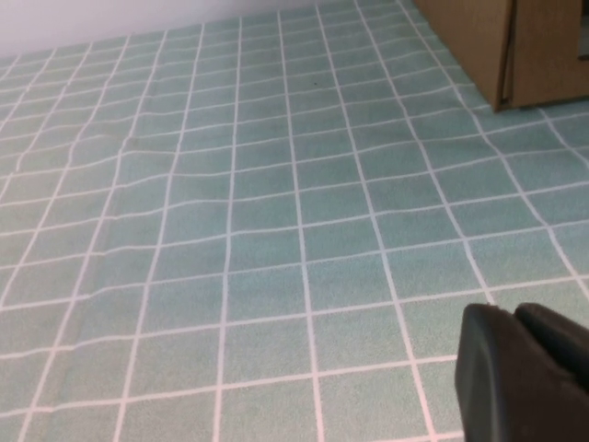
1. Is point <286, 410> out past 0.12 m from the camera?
Yes
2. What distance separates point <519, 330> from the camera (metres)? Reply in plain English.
From the lens, point <519, 330> is about 0.102 m away.
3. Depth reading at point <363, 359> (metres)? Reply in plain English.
Relative to the camera, point <363, 359> sits at a depth of 0.274 m.
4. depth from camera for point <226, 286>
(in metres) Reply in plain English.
Point <226, 286> lies at roughly 0.326 m from the camera.
